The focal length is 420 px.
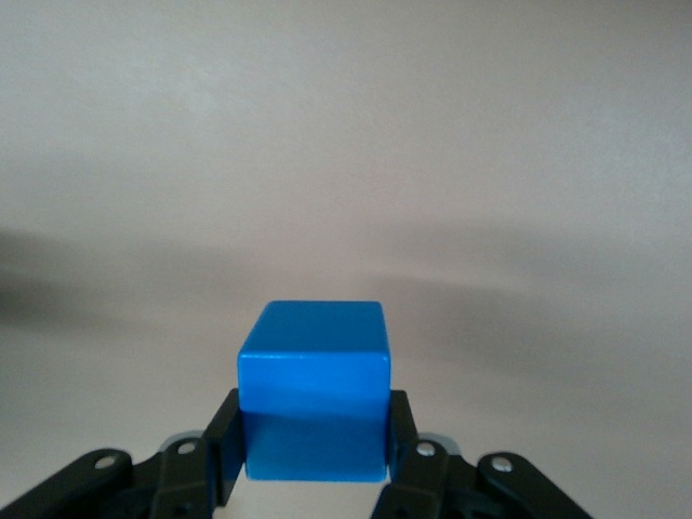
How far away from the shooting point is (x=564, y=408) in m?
0.368

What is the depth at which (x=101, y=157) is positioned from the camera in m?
0.337

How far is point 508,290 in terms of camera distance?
345 millimetres

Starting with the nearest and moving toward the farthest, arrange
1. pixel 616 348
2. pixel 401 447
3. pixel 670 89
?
pixel 401 447 → pixel 670 89 → pixel 616 348

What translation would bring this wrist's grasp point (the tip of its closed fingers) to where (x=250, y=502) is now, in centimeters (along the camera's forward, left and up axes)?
(24.8, 8.7, -17.9)

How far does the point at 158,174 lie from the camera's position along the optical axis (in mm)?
338

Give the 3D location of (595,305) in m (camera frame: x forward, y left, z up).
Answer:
(0.344, -0.204, -0.037)

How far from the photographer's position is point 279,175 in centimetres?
33.3

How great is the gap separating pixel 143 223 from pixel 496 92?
0.985 feet

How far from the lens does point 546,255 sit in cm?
33.7

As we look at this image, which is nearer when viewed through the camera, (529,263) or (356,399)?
(356,399)

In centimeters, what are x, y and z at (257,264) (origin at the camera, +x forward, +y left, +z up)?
(35.2, 7.6, -0.3)

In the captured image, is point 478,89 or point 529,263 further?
point 529,263

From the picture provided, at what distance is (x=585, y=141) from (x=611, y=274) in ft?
0.359

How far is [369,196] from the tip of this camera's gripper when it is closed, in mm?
205

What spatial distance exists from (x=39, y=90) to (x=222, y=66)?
0.489ft

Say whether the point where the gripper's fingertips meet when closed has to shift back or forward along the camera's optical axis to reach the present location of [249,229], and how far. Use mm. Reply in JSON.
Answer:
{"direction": "forward", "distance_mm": 181}

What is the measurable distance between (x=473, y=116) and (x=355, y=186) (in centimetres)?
10.4

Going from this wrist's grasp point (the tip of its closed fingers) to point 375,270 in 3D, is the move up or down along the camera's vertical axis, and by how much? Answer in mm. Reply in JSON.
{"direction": "up", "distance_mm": 52}

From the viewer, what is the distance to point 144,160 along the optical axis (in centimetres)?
33.6

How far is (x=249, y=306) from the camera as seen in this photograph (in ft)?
1.186

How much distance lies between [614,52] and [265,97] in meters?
0.258

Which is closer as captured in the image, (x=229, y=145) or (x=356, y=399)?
(x=356, y=399)

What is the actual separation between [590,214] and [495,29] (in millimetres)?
158

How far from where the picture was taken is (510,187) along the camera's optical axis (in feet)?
1.069

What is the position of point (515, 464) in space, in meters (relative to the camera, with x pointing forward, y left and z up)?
(0.105, -0.042, -0.052)

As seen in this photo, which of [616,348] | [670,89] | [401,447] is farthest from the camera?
[616,348]
